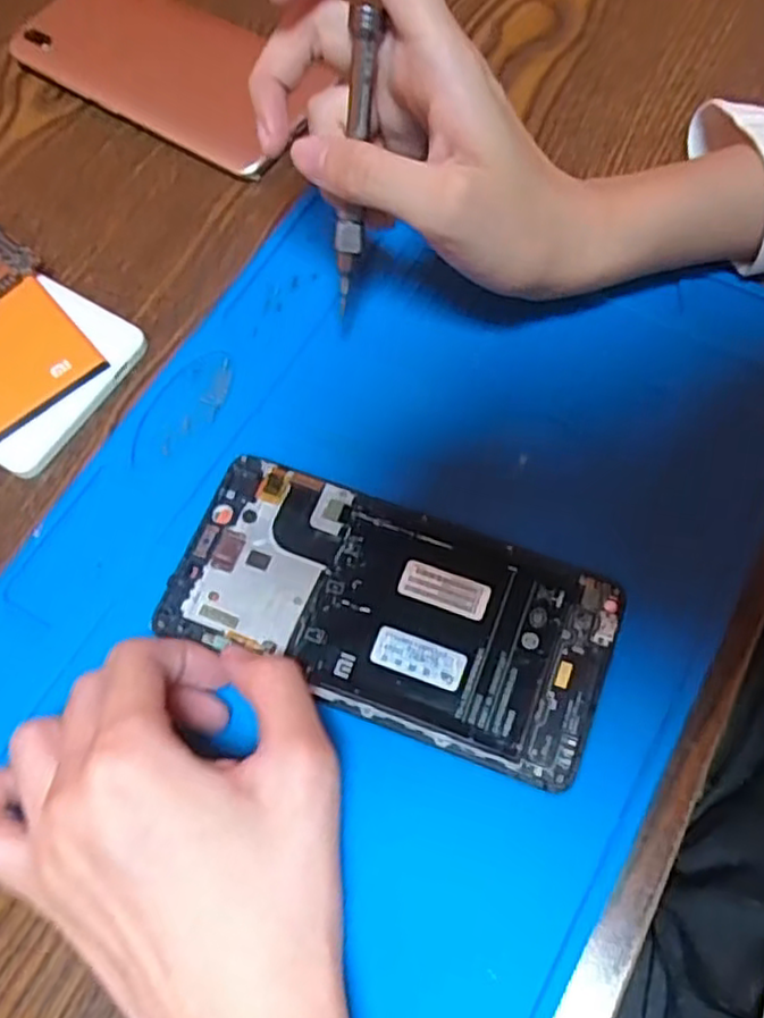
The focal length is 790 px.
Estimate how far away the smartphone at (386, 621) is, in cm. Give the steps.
Edge pixels: (192, 538), (599, 698)
Actual span parallel to the image plane ≈ 15.0 cm
Apparent span = √((599 - 192)² + (698 - 538)²) = 437 px
Distance = focal length · actual span / apparent span = 790 · 15.0 / 437 = 27.1 cm
